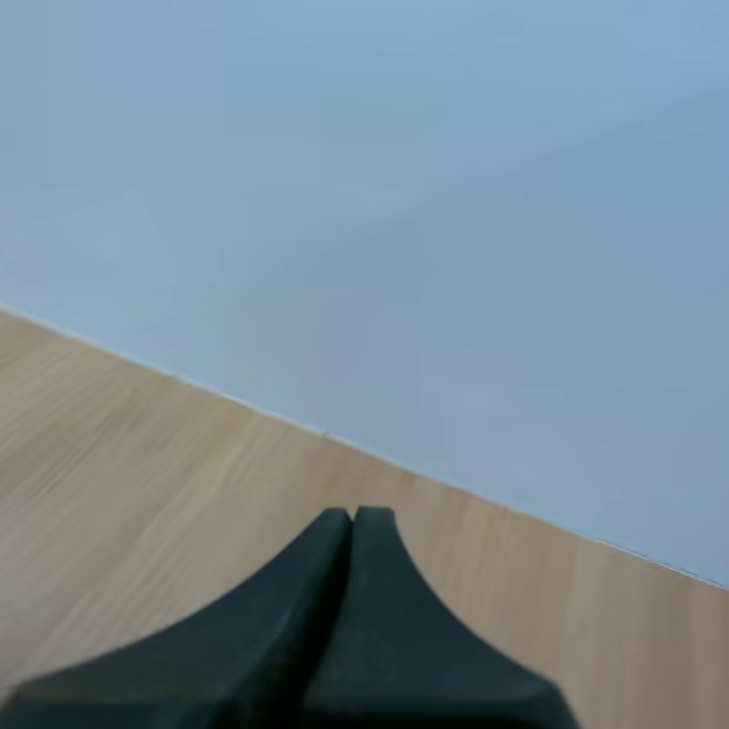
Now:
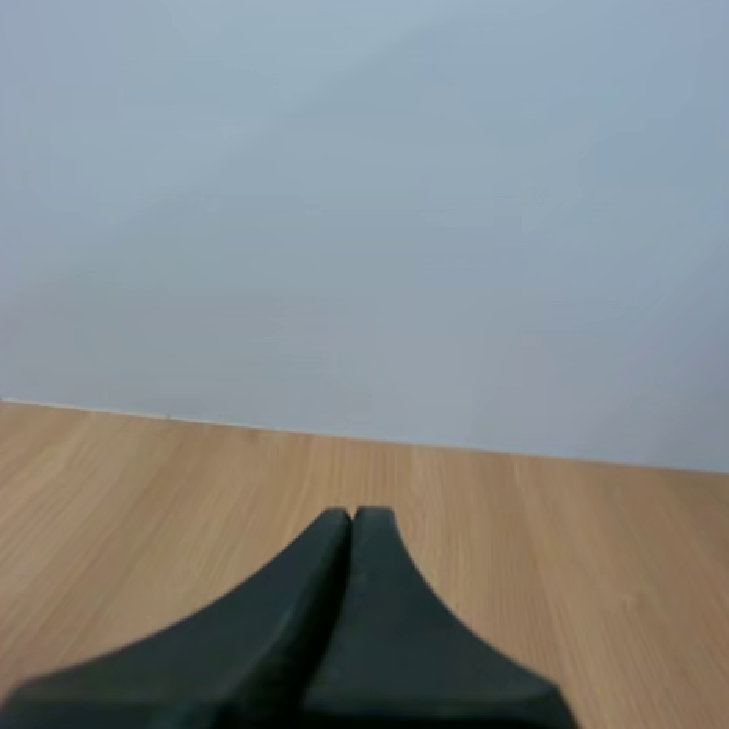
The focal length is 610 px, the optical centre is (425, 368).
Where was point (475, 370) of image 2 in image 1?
[677, 485]
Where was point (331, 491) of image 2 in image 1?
[475, 590]
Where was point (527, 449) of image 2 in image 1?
[715, 572]
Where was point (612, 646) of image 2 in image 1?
out of view
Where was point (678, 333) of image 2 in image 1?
out of view
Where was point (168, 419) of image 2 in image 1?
[326, 436]
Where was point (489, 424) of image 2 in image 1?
[677, 537]
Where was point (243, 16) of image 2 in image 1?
[478, 28]
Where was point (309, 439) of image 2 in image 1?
[466, 499]
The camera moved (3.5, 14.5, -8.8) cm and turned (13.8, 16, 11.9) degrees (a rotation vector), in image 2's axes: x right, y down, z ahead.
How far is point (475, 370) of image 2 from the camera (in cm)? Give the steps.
In image 1: (677, 485)
Lens distortion: small
With the camera's turn undone = (677, 485) rotated by (-13.8, -16, -11.9) degrees = (537, 593)
Disparity in y = 593 - 370 = 223 px
Pixels from centre = 593 - 368 = 225 px
Depth = (focal length * move down - pixels from centre * move ahead) / disparity = (610 * 14.5 - 225 * (-8.8)) / 223 = (8845 - (-1980)) / 223 = 10825 / 223 = 48.5 cm
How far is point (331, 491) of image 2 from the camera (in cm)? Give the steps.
In image 1: (475, 590)
Lens distortion: small
With the camera's turn undone = (475, 590) rotated by (-13.8, -16, -11.9) degrees = (367, 779)
Disparity in y = 779 - 491 = 288 px
Pixels from centre = 779 - 368 = 411 px
Depth = (focal length * move down - pixels from centre * move ahead) / disparity = (610 * 14.5 - 411 * (-8.8)) / 288 = (8845 - (-3616.8)) / 288 = 12461.8 / 288 = 43.3 cm
